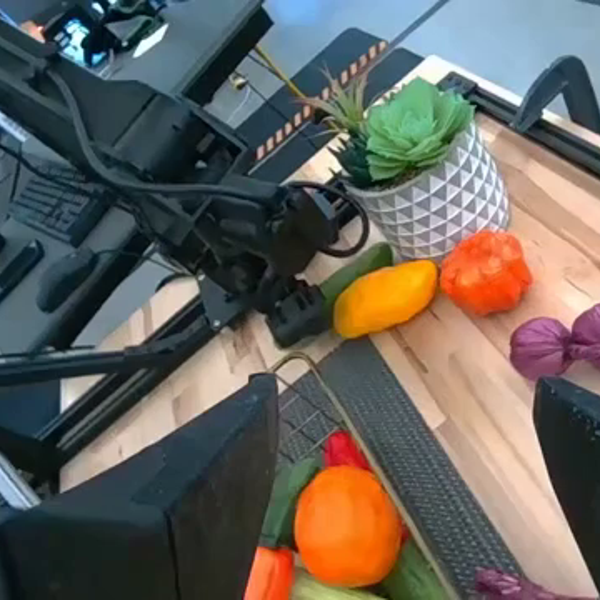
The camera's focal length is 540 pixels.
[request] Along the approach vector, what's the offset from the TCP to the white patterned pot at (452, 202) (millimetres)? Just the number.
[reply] 378
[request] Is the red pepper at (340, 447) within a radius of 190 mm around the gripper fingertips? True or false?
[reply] false
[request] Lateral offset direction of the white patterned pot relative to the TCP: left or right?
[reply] right
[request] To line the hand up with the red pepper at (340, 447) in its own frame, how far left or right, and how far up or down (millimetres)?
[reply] left by 28, down by 218
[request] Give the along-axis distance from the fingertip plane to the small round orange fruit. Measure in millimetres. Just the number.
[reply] 169
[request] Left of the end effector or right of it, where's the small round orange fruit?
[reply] left
